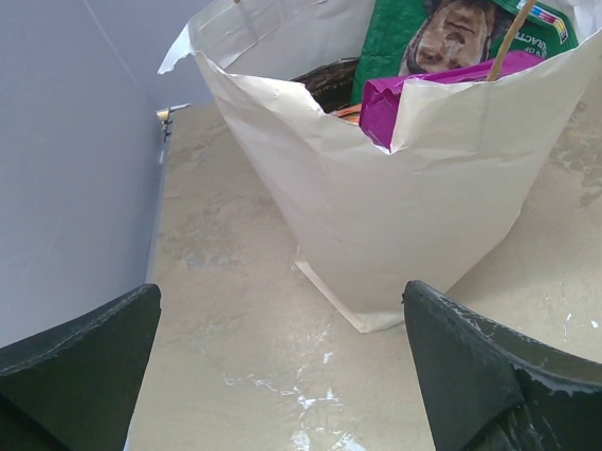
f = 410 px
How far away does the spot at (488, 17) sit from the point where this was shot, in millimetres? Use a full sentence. The range from the camera to the spot at (488, 17) is 327 mm.
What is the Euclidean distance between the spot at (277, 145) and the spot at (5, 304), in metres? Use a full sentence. The spot at (5, 304) lies at a distance from the spot at (277, 145) of about 0.282 m.
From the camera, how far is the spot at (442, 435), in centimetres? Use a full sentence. The depth of the spot at (442, 435) is 10.9 cm.
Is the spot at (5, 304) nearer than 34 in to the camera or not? Yes
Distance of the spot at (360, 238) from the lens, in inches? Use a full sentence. The distance from the camera to the spot at (360, 238) is 12.6 in.
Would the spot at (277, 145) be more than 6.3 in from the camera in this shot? Yes
